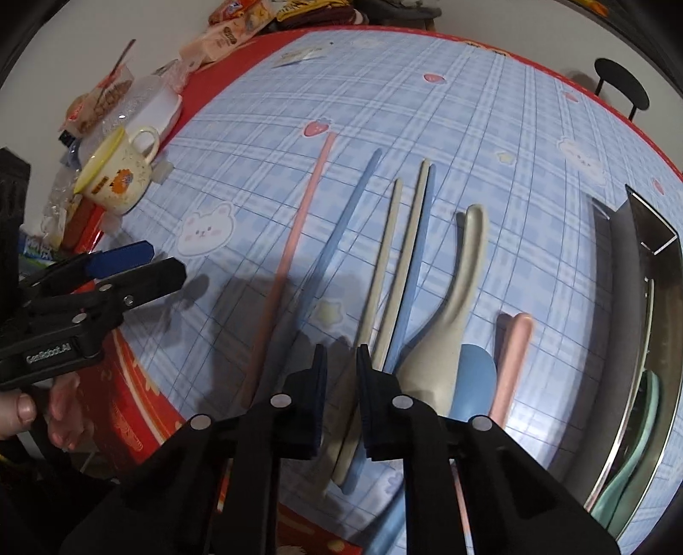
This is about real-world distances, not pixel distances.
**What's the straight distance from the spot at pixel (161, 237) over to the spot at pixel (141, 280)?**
I get 14.6 cm.

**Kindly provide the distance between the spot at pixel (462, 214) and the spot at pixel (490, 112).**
About 14.6 cm, straight-line.

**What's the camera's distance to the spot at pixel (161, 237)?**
It's about 21.5 cm away.

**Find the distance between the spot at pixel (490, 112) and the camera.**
Close to 19.0 cm.

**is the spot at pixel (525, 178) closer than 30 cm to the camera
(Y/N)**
Y

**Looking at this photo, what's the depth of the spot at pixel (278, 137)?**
About 22.4 cm.

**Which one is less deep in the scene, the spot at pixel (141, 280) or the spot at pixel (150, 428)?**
The spot at pixel (141, 280) is closer to the camera.

